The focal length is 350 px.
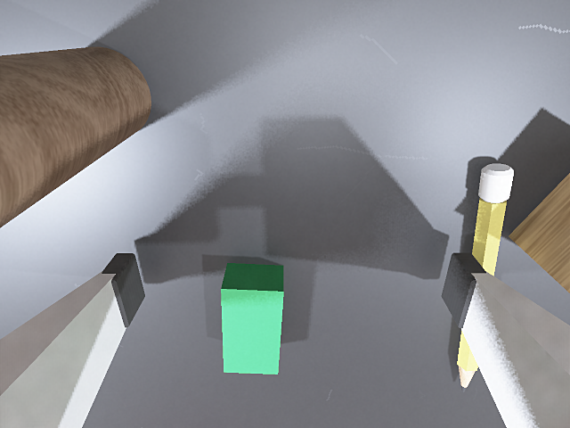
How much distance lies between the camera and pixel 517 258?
0.123 meters

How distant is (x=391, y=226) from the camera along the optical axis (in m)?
0.117

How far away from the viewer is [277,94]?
0.098 meters

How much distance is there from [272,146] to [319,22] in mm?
35

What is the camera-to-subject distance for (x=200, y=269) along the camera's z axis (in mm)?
125

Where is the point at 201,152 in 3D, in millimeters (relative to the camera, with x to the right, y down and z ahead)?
(-25, -18, 105)

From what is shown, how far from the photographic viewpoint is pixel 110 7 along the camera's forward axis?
88mm

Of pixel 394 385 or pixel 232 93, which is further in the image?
pixel 394 385

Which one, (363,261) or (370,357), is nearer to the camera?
(363,261)

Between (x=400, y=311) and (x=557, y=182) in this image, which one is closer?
(x=557, y=182)

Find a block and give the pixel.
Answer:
[252,317]

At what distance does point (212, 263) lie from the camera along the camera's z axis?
0.124 metres

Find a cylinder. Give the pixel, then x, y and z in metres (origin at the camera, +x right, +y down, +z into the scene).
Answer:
(62, 118), at (-0.037, -0.016, 0.059)

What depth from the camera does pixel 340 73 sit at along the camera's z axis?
0.095 metres

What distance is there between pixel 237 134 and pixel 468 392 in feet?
0.489

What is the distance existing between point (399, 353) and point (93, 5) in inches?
6.09

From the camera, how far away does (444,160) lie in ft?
0.350

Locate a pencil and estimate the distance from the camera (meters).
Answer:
(486, 242), 0.111 meters

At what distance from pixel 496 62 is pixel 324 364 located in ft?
0.402

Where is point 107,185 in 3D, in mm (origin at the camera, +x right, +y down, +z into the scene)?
(-55, -9, 110)
